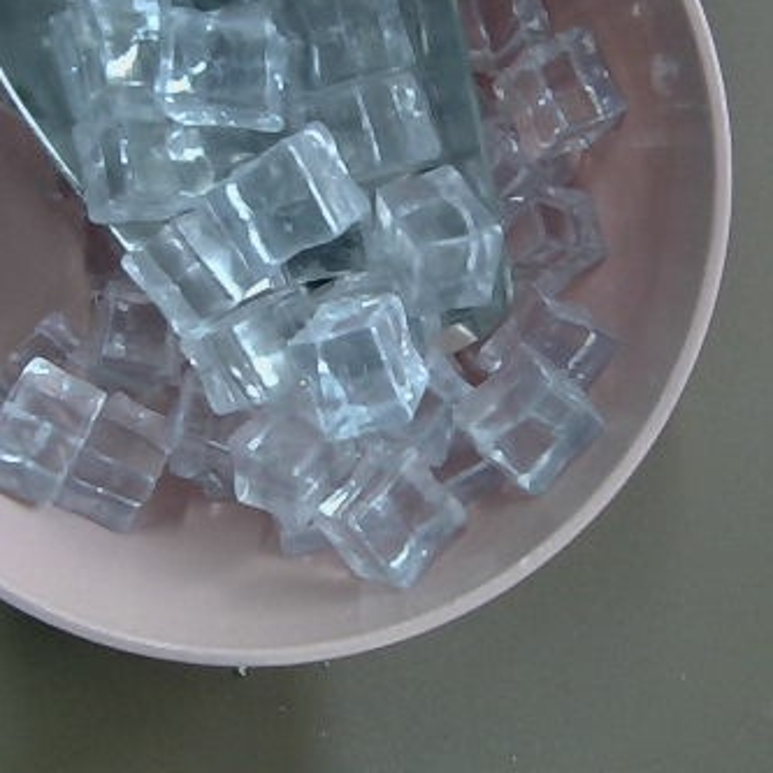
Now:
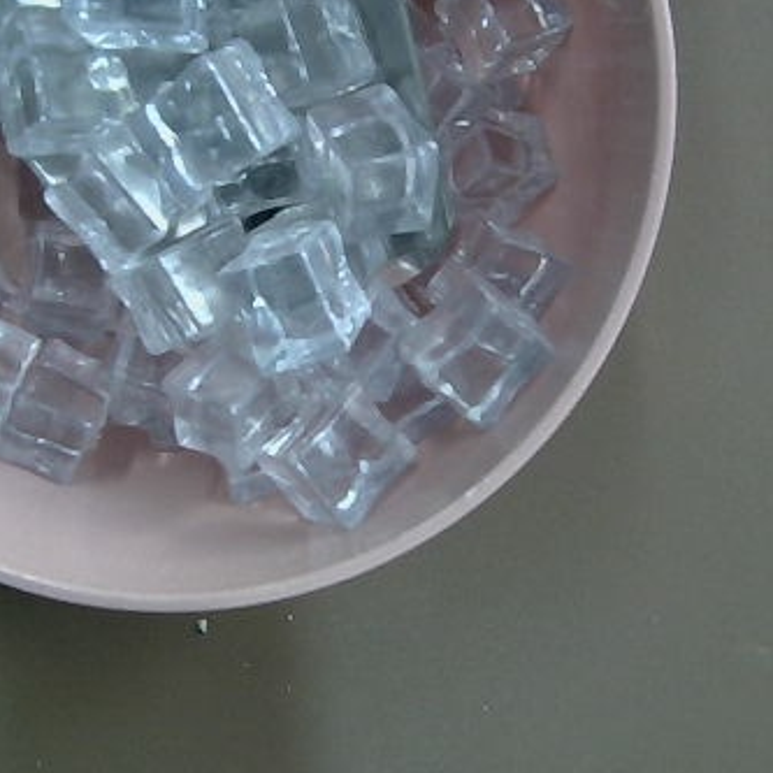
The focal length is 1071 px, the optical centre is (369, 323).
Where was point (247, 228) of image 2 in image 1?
[310, 295]
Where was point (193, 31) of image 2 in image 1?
[273, 113]
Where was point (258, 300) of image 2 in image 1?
[322, 367]
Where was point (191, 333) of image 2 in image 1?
[256, 395]
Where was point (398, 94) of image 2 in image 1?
[462, 174]
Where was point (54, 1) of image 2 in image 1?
[138, 77]
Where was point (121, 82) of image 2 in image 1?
[197, 152]
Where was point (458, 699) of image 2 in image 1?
[489, 753]
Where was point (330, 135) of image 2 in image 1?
[398, 214]
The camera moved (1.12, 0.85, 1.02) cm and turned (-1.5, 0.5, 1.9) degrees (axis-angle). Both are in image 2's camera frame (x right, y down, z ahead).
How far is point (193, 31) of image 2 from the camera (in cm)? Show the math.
Match in image 1: (273, 113)
Lens distortion: small
With the camera's turn undone = (273, 113) rotated by (1.5, -0.5, -1.9) degrees = (256, 87)
Parallax in x = 256 − 193 = 63 px
Pixels from centre = 256 − 369 = -113 px
Depth = (focal length × move right − pixels from centre × move ahead) / parallax = (1071 × 1.12 − (-113) × 1.02) / 63 = (1199.52 − (-115.26)) / 63 = 1314.78 / 63 = 20.9 cm
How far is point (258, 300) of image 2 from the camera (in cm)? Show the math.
Match in image 1: (322, 367)
Lens distortion: small
With the camera's turn undone = (322, 367) rotated by (1.5, -0.5, -1.9) degrees = (314, 341)
Parallax in x = 314 − 258 = 56 px
Pixels from centre = 314 − 369 = -55 px
Depth = (focal length × move right − pixels from centre × move ahead) / parallax = (1071 × 1.12 − (-55) × 1.02) / 56 = (1199.52 − (-56.1)) / 56 = 1255.62 / 56 = 22.4 cm
